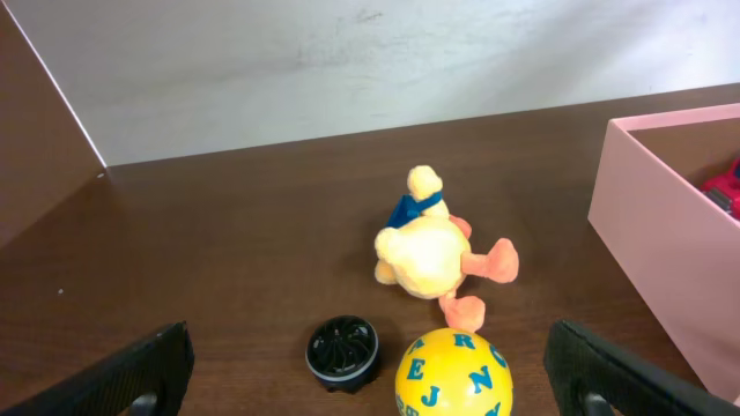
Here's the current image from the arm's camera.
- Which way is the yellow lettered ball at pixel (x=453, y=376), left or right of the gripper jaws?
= right
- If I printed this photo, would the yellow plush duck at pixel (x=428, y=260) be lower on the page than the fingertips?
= no
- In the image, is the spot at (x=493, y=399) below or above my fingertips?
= below
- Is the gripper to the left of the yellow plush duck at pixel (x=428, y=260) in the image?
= yes
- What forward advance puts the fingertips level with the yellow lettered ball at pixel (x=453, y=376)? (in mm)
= 74
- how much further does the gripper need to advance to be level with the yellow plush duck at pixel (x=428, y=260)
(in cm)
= 16.8
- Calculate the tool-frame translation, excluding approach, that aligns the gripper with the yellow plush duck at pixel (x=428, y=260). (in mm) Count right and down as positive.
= (43, 88)
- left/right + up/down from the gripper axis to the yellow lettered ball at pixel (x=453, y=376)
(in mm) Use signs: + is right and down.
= (46, 101)
